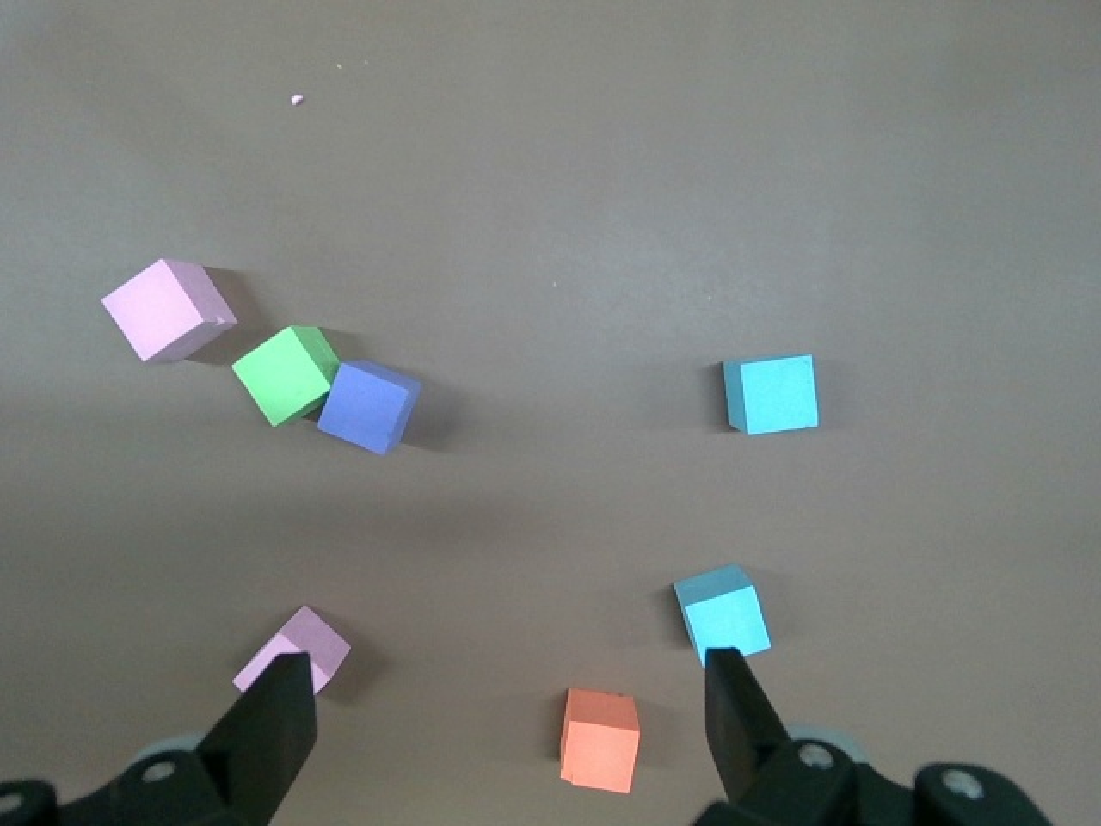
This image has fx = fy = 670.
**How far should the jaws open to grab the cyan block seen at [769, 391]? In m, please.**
0.068

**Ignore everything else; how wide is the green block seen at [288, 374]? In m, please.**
0.077

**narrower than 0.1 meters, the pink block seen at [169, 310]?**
Yep

